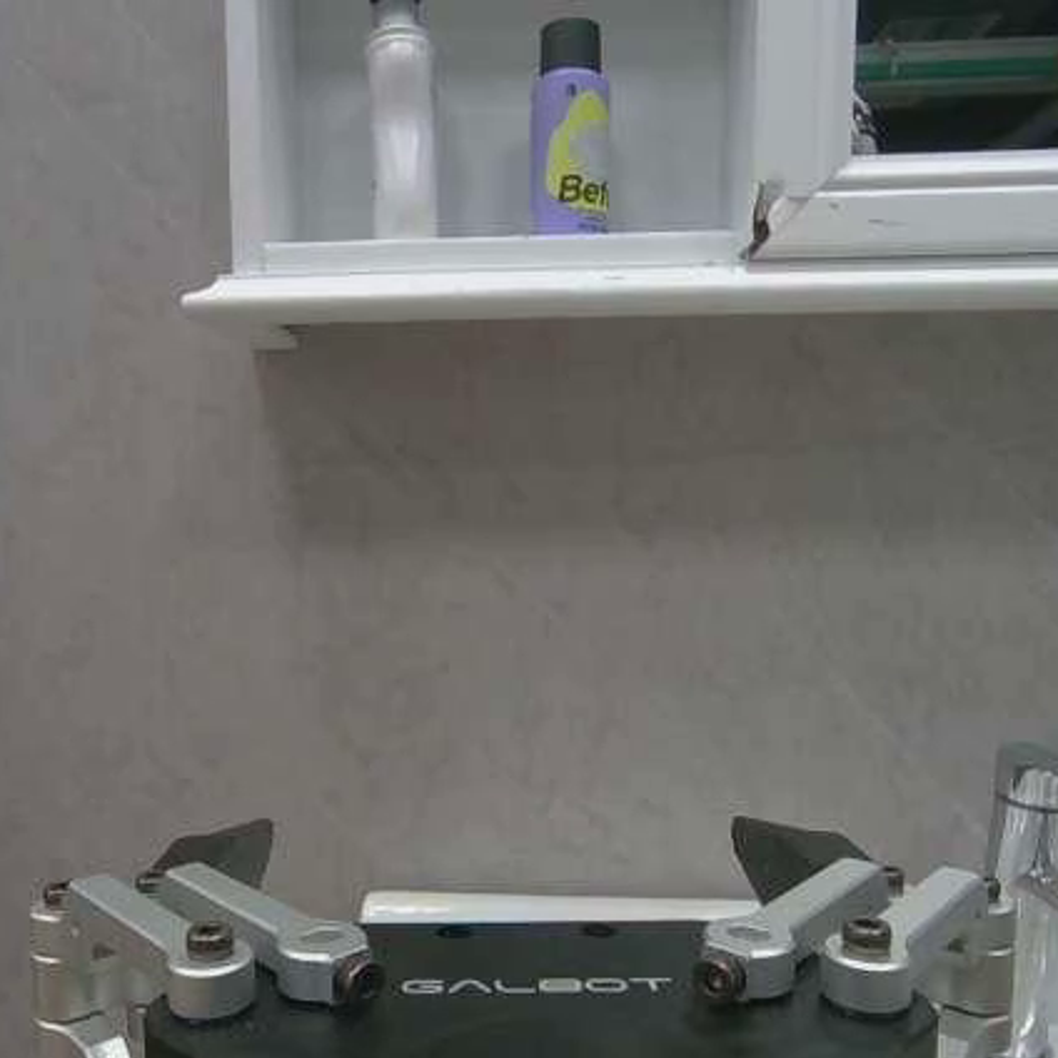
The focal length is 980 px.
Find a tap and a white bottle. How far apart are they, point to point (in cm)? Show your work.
Tap: pixel (1039, 787), depth ≈ 52.2 cm
White bottle: pixel (395, 48), depth ≈ 53.6 cm
Gap across the image ≈ 53.4 cm
Depth gap = 53.6 - 52.2 = 1.4 cm
Total distance = √(gap across the image² + depth gap²) = √(53.4² + 1.4²) = 53.4 cm
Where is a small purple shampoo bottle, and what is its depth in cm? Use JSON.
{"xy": [575, 88], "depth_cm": 52.0}
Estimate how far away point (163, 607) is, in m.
0.66
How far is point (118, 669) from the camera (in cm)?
66.8
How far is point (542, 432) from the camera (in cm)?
62.2
